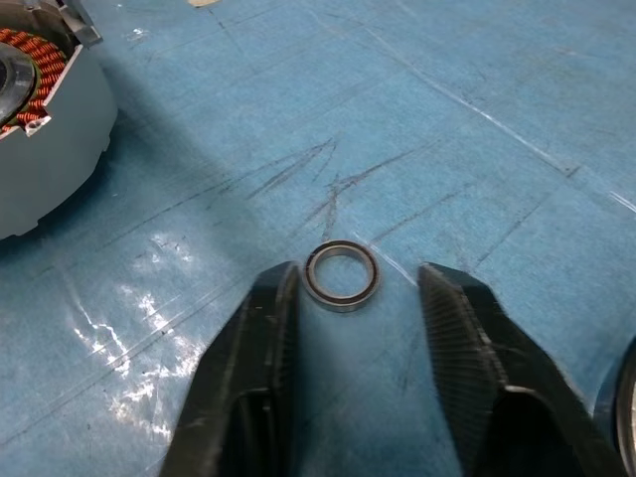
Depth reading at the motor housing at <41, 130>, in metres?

0.100

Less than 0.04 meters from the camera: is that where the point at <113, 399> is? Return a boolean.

false

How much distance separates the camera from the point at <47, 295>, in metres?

0.108

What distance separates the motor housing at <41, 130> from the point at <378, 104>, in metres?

0.112

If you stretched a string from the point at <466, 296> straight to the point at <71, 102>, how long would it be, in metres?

0.116

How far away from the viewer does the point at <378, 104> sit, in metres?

0.152

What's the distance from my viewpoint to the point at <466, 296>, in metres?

0.074

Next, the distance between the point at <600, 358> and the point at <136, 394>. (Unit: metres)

0.116

